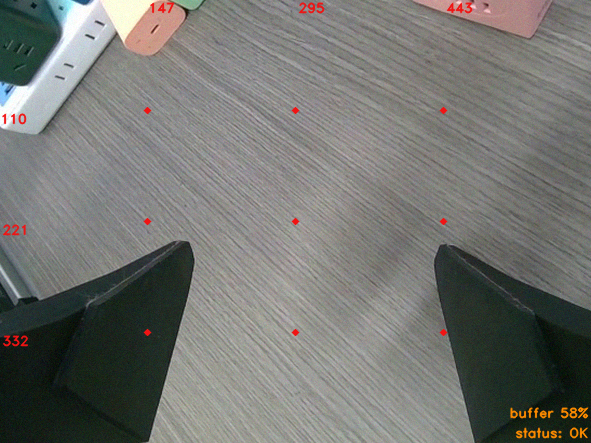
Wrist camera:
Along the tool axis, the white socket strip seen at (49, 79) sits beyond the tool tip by 187 mm.
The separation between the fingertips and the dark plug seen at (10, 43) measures 266 mm.
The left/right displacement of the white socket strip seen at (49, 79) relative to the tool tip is 199 mm left.
